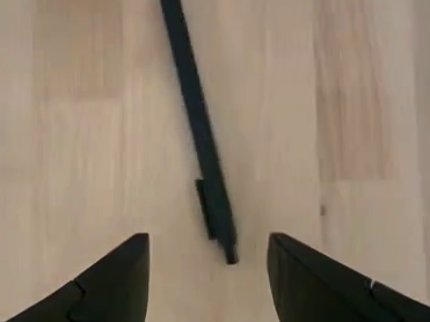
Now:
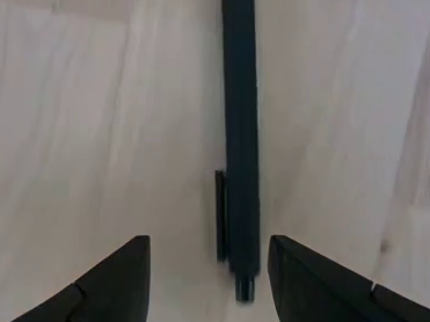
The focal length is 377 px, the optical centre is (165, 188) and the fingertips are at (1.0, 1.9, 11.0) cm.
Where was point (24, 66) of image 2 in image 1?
[61, 138]
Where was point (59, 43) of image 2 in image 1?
[81, 119]
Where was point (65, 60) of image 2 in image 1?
[86, 131]
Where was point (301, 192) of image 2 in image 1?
[256, 183]
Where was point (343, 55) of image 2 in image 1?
[263, 89]
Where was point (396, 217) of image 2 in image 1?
[326, 189]
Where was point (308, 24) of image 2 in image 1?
[236, 74]
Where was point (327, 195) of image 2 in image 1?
[274, 182]
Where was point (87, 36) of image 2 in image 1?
[97, 112]
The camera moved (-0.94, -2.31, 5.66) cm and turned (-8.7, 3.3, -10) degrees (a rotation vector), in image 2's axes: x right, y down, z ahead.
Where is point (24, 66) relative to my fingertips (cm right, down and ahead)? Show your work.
Match in image 1: (61, 138)
Lens distortion: small
With the camera's turn undone = (61, 138) rotated by (8.7, -3.3, 10) degrees = (49, 56)
Parallax in x = 49 - 24 = 25 px
Pixels from centre = 49 - 165 = -116 px
Depth = (focal length * move right - pixels from centre * move ahead) / parallax = (377 * (-0.94) - (-116) * 5.66) / 25 = (-354.38 - (-656.56)) / 25 = 302.18 / 25 = 12.1 cm
Right of the camera = (x - centre x) * depth / focal length = (24 - 165) * 12.1 / 377 = -4.5 cm
Down from the camera = (y - centre y) * depth / focal length = (66 - 188) * 12.1 / 377 = -3.9 cm
From the fingertips = (right, down, depth) - fingertips = (-4.5, -3.9, 12.1) - (1.0, 1.9, 11.0) = (-5.5, -5.8, 1.1) cm
Would closing now pinch that exact spot? no
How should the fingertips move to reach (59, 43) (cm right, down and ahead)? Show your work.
Match in image 1: (81, 119)
Lens distortion: small
With the camera's turn undone = (81, 119) rotated by (8.7, -3.3, 10) degrees = (73, 40)
Parallax in x = 73 - 59 = 14 px
Pixels from centre = 73 - 165 = -92 px
Depth = (focal length * move right - pixels from centre * move ahead) / parallax = (377 * (-0.94) - (-92) * 5.66) / 14 = (-354.38 - (-520.72)) / 14 = 166.34 / 14 = 11.9 cm
Right of the camera = (x - centre x) * depth / focal length = (59 - 165) * 11.9 / 377 = -3.3 cm
Down from the camera = (y - centre y) * depth / focal length = (43 - 188) * 11.9 / 377 = -4.6 cm
From the fingertips = (right, down, depth) - fingertips = (-3.3, -4.6, 11.9) - (1.0, 1.9, 11.0) = (-4.3, -6.5, 0.9) cm
Would closing now pinch that exact spot? no
